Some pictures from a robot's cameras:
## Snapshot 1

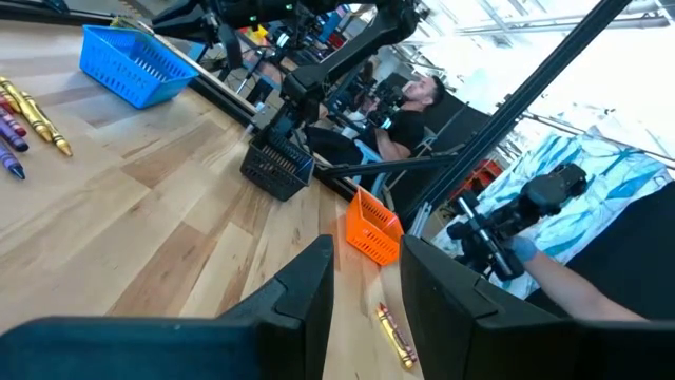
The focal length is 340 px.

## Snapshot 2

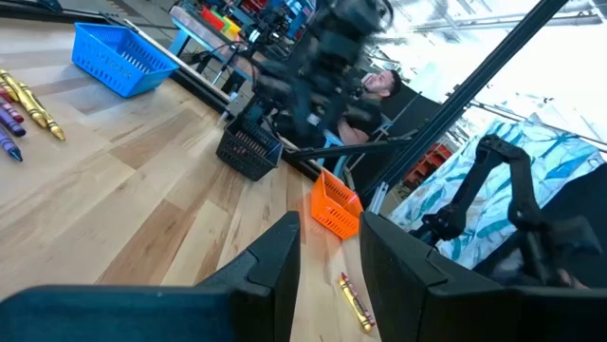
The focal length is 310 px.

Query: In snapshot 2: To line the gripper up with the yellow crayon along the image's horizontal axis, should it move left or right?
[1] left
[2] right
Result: 1
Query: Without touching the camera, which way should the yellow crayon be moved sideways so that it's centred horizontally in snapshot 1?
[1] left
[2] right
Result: 2
